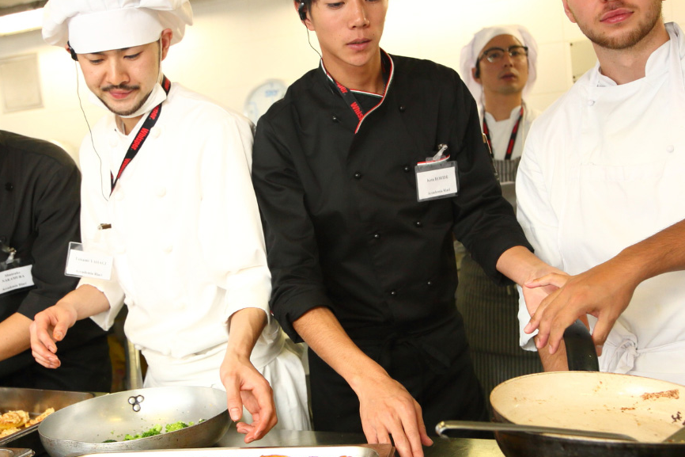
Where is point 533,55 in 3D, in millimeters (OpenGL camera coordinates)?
(1022, 926, -3930)

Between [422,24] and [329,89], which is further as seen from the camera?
[422,24]

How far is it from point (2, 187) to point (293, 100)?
925 millimetres

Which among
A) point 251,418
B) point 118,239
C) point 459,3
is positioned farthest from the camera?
point 459,3

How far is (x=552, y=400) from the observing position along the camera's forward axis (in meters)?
1.12

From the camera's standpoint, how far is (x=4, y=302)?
6.78ft

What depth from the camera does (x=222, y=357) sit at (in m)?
1.72

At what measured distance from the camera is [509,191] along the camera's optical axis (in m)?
3.30

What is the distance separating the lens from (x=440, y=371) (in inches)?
70.3

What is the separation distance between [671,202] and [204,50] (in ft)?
13.6

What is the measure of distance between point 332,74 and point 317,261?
0.47 meters

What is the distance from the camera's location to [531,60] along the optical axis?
395cm

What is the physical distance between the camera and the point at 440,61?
455 cm

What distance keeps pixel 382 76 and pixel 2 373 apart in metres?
1.40

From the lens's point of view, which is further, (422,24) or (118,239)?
(422,24)

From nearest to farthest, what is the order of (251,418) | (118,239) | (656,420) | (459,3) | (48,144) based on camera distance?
(656,420)
(251,418)
(118,239)
(48,144)
(459,3)

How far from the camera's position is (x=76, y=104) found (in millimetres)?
5392

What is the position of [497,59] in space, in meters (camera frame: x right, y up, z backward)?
(0.79, 0.87, -3.75)

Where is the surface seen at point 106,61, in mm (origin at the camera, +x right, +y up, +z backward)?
(-562, 398, -1684)

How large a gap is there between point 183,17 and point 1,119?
454 centimetres

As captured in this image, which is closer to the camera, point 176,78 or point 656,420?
point 656,420

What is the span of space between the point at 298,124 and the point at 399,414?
812 mm

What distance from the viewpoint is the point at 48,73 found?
18.0 ft
